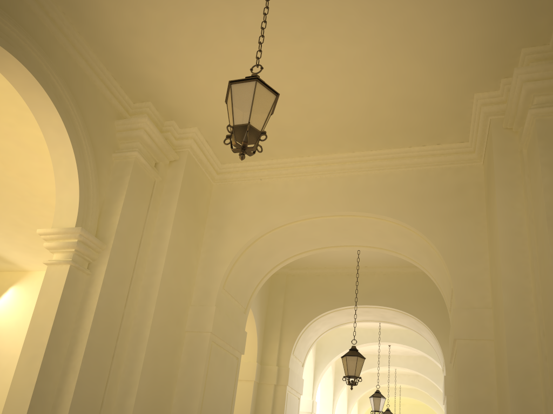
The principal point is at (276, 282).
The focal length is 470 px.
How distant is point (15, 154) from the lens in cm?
898

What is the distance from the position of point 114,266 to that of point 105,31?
9.77 feet

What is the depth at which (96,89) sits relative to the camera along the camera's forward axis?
21.5 ft

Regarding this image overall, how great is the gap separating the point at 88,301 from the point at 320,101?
4.17 m

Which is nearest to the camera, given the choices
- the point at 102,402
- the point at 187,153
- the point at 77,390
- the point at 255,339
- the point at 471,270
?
the point at 77,390

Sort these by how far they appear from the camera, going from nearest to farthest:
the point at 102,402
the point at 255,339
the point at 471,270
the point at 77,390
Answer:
the point at 77,390, the point at 102,402, the point at 471,270, the point at 255,339

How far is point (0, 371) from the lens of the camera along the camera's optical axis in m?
14.0

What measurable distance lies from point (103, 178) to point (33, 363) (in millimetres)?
2715

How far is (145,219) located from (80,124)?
1.54m

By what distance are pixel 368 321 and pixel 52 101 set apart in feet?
30.5

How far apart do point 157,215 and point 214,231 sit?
3.69 feet

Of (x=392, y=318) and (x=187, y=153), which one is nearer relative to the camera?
(x=187, y=153)

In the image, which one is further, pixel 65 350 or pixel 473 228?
pixel 473 228

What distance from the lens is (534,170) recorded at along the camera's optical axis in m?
5.27

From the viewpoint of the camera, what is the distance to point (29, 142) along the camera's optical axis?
8545 mm

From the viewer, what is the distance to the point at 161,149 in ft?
23.8

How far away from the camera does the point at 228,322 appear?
314 inches

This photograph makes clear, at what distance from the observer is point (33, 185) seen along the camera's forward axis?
9991mm

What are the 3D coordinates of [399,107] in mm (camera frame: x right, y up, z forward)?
(1717, 2455, 6611)

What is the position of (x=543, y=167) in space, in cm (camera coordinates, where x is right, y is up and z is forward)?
(281, 121, 499)

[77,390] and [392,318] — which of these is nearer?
[77,390]

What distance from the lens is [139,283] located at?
22.4 feet

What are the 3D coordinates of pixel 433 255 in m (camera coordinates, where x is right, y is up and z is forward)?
(2.39, 0.41, 7.21)
